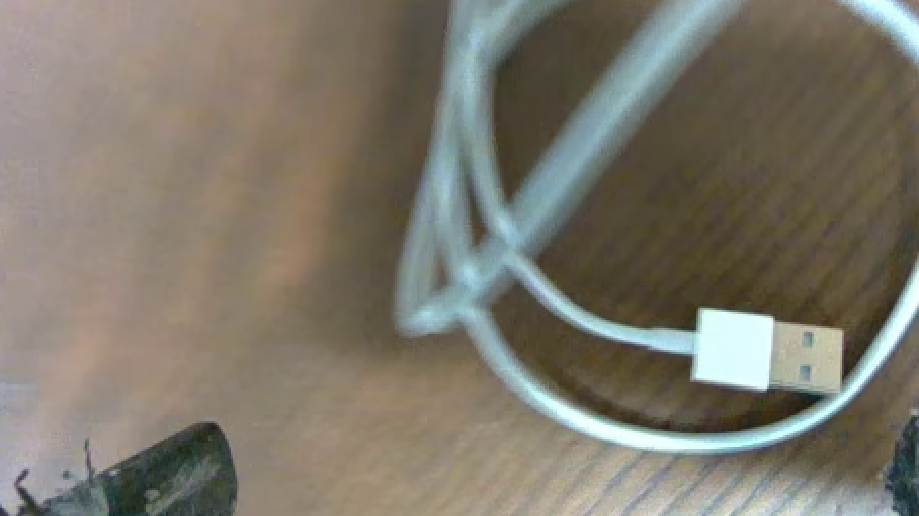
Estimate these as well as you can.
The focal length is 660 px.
Distance of the white USB plug at pixel column 762, row 353 from the lens? Use m. Reply in plain English. The white USB plug at pixel column 762, row 353 sits about 0.128 meters away.
How long is the white USB plug at pixel column 762, row 353 at its longest point? Use m. Reply in plain English. I'd put the white USB plug at pixel column 762, row 353 at 0.027 meters.
Edge to edge, how wide is the white USB plug at pixel column 762, row 353? Use m. Reply in plain English. Somewhere near 0.014 meters.
